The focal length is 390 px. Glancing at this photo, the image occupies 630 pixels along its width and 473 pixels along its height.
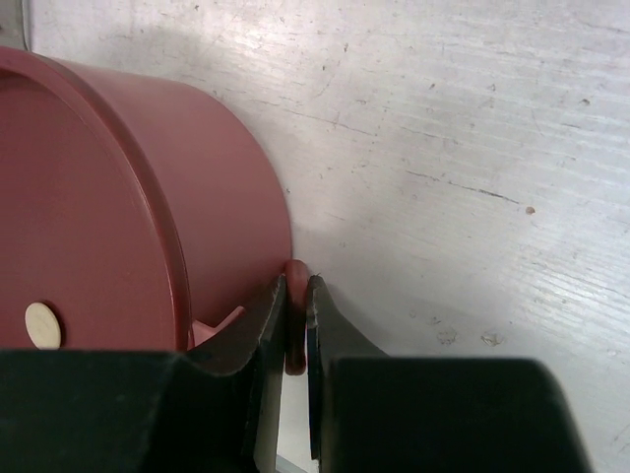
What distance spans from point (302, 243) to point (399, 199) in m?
0.045

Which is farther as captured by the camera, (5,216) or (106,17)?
(106,17)

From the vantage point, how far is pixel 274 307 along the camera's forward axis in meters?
0.110

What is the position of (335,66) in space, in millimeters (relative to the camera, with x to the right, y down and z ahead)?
(7, -65, 142)

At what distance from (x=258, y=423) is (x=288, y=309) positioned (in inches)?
2.38

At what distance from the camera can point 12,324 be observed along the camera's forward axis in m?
0.159

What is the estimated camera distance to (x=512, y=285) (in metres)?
0.132

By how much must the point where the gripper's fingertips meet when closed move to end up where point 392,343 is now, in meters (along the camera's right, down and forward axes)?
(0.038, 0.025, 0.007)

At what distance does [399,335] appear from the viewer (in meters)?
0.155

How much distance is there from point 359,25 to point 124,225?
0.342 ft

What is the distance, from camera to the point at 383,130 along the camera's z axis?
0.457 feet

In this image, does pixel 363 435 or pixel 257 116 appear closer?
pixel 363 435

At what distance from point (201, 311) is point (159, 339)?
0.060 ft

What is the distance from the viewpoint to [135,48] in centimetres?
17.9

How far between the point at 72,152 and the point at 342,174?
92mm

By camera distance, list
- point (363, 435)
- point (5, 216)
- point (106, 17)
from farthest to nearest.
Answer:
1. point (106, 17)
2. point (5, 216)
3. point (363, 435)

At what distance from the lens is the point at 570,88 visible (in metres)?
0.114

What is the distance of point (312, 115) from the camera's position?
0.490 feet

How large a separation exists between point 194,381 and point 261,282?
0.100 m

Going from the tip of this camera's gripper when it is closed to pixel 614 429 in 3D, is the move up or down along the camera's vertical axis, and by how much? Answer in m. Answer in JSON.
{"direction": "down", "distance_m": 0.046}

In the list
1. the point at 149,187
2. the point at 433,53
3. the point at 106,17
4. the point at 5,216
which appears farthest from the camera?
the point at 106,17

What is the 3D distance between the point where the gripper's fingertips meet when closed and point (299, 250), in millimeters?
21

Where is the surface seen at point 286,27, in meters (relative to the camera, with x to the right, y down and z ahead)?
(-0.011, -0.082, 0.146)

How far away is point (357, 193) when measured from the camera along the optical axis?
0.149m

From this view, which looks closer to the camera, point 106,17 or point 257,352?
point 257,352

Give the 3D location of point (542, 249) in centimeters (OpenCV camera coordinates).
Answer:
(7.5, 0.2, 12.6)

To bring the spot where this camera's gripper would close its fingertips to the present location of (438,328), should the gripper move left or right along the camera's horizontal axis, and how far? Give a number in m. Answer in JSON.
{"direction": "right", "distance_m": 0.053}
